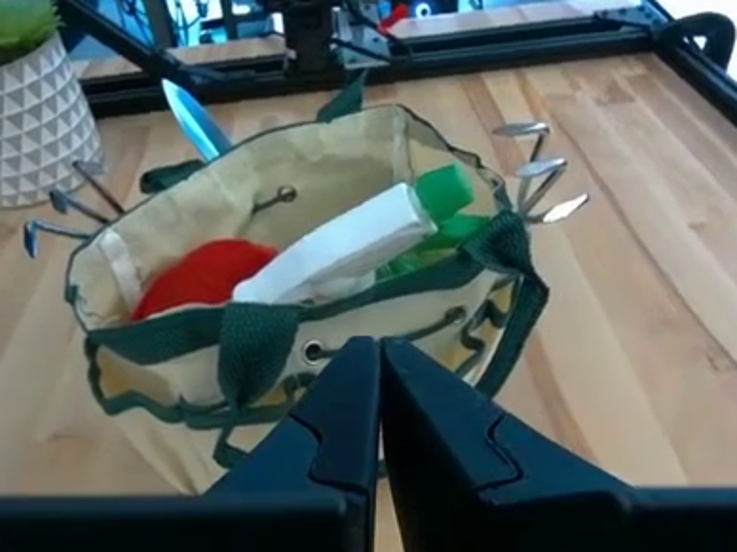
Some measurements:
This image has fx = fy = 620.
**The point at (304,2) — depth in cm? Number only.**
61.1

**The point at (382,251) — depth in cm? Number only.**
18.6

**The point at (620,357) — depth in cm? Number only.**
36.6

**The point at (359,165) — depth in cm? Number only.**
29.2

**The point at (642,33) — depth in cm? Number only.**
65.7

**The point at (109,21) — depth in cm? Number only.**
60.1

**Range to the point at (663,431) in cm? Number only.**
32.8

